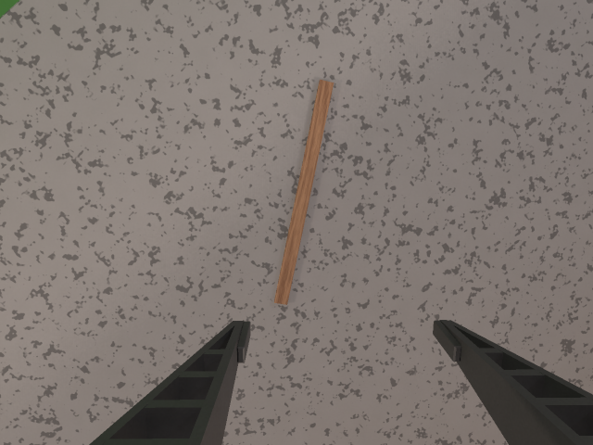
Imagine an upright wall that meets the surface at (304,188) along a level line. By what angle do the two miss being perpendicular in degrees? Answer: 0°.
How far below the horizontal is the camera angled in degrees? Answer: 79°.
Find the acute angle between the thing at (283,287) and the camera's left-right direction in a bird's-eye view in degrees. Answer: 78°.
